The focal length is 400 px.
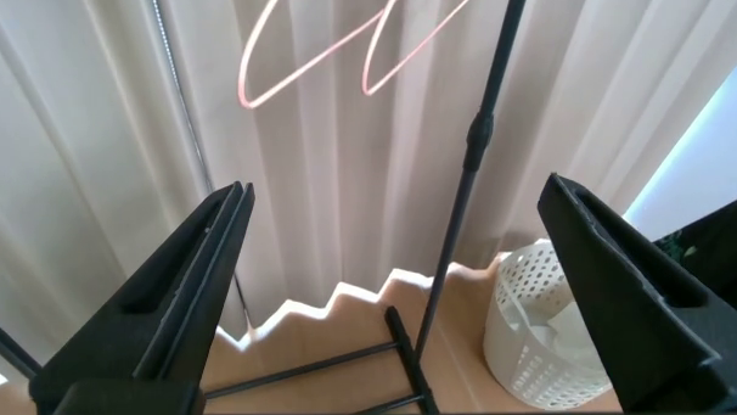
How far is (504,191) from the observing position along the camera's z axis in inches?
46.28

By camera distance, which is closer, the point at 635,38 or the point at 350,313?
the point at 635,38

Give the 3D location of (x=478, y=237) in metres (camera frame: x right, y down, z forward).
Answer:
(0.364, 0.100, 1.316)

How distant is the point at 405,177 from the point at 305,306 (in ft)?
1.76

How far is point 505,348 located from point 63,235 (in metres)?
1.05

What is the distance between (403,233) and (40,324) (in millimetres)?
965

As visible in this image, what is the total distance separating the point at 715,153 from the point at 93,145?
5.289 feet

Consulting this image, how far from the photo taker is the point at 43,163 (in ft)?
2.27

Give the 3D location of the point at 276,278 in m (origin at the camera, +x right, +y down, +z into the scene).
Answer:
(-0.263, 0.202, 1.142)

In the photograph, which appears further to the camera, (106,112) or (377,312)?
(377,312)

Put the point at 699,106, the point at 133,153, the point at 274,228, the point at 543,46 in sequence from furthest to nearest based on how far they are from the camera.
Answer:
the point at 699,106
the point at 274,228
the point at 543,46
the point at 133,153

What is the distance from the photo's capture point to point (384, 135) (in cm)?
90.1

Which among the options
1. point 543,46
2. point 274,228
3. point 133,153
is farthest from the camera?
point 274,228

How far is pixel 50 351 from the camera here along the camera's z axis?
3.397ft

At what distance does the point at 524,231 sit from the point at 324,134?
2.778 ft

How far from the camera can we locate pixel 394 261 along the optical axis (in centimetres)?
130.1

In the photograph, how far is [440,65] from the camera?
0.86 metres

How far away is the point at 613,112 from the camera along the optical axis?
107.3 centimetres

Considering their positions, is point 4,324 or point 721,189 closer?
point 4,324

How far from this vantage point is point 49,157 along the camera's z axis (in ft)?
2.25

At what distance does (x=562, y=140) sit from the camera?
109.3 cm

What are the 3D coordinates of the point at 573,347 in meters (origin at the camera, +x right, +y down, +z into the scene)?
(0.578, 0.395, 1.115)

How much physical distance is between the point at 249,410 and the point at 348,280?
1.530ft
